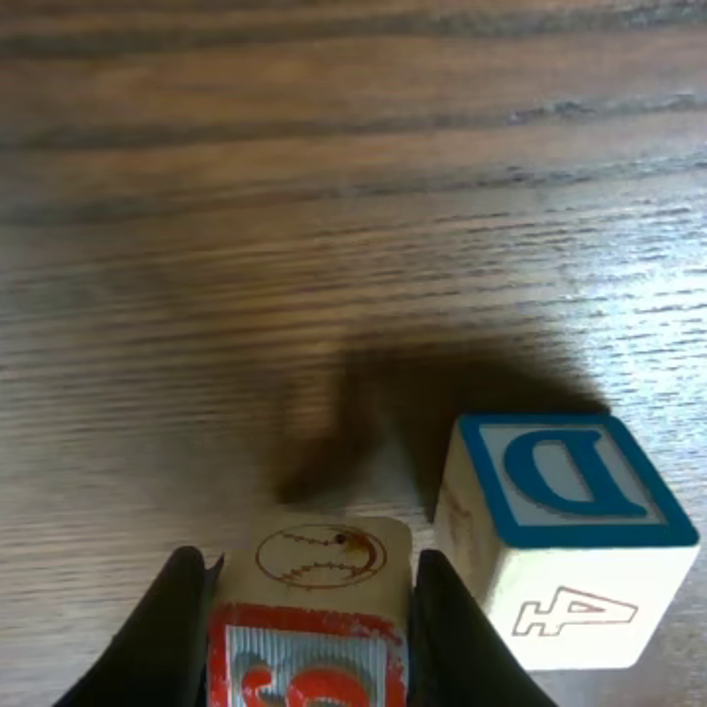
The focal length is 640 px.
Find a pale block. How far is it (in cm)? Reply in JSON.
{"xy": [564, 529], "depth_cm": 8.9}
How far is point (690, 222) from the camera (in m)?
0.094
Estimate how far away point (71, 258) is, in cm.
9.3
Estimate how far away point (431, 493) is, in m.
0.122
